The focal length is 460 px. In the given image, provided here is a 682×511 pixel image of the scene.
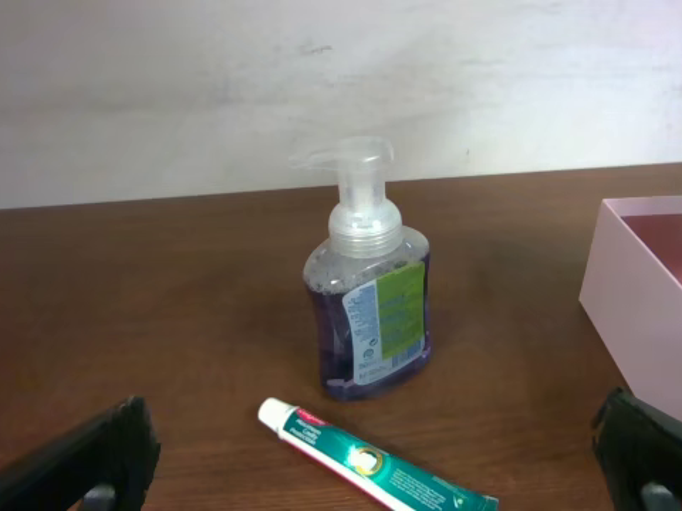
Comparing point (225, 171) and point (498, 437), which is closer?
point (498, 437)

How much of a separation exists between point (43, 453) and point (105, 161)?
2.003 ft

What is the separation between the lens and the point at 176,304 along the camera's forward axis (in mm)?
423

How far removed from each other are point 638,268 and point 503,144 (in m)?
0.349

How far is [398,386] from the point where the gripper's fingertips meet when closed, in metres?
0.228

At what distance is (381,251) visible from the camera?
0.835 feet

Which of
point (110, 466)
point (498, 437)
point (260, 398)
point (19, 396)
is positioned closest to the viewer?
point (110, 466)

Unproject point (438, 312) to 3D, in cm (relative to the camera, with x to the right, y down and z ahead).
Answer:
(8.1, 4.7, 37.5)

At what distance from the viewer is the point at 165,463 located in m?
0.284

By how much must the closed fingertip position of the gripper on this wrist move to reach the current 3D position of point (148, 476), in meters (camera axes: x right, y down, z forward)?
(-0.047, 0.011, 0.002)

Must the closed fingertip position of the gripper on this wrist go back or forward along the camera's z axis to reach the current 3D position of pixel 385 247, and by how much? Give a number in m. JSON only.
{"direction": "forward", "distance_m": 0.159}

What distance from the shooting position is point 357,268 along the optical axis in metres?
0.255

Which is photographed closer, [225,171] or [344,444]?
[344,444]

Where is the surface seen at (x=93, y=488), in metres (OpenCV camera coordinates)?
(-0.041, 0.039, 0.080)

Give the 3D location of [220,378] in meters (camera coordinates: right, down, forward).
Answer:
(-0.085, 0.088, 0.340)

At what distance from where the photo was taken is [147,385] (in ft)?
1.119

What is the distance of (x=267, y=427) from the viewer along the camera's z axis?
0.980 ft

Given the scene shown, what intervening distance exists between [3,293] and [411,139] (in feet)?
1.533

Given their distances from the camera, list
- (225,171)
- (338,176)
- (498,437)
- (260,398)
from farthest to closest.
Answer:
1. (225,171)
2. (260,398)
3. (498,437)
4. (338,176)

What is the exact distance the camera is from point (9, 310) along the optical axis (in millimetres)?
441

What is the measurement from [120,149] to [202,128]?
10.9 cm

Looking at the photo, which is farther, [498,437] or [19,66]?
[19,66]

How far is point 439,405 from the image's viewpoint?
0.297 metres

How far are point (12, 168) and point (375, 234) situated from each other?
0.577 m

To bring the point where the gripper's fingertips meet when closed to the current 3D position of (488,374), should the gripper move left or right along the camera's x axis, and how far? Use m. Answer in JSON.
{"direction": "right", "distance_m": 0.095}

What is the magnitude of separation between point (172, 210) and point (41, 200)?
19.2 centimetres

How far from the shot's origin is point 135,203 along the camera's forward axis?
62.7 centimetres
